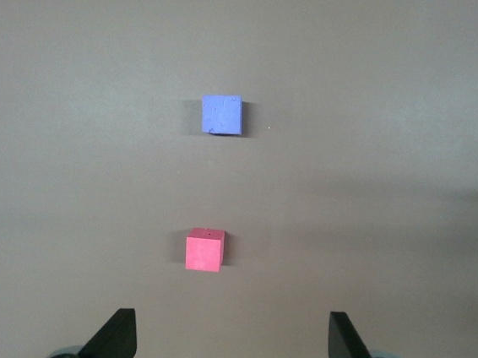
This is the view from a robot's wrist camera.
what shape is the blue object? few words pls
Roughly a cube

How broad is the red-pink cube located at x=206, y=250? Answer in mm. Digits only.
65

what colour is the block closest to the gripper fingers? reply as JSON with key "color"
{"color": "pink"}

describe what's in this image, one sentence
A blue block and a pink block sit on a plain grey surface, with two dark gripper fingertips at the bottom edge.

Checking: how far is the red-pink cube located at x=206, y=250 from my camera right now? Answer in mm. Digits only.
570

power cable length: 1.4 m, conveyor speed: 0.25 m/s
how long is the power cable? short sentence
The power cable is 1.4 m long.

